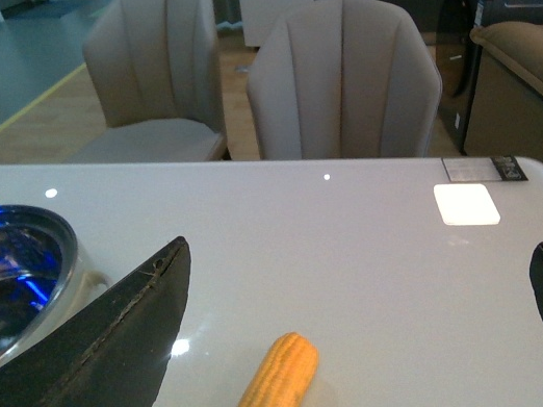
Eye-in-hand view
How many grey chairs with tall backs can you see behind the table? Two chairs
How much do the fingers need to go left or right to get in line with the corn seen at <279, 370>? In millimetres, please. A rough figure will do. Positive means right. -51
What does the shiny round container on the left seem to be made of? It seems to be made of metal.
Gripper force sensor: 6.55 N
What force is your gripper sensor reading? My gripper force sensor is reading 6.55 N.
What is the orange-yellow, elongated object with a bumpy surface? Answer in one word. Corn
